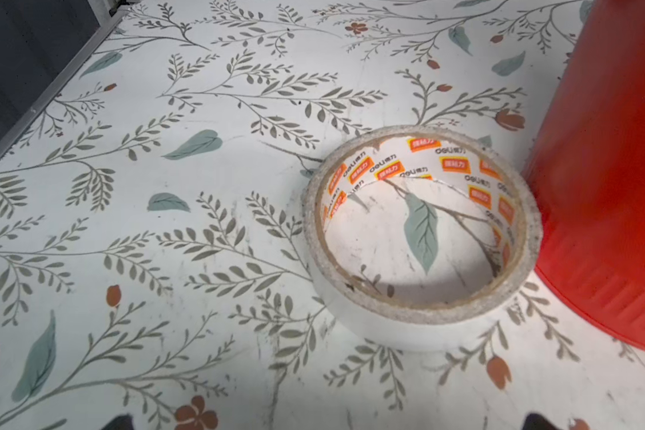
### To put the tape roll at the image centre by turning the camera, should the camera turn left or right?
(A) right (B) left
(A)

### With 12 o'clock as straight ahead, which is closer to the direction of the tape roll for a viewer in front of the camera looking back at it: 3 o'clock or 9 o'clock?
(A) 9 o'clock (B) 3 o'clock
(A)

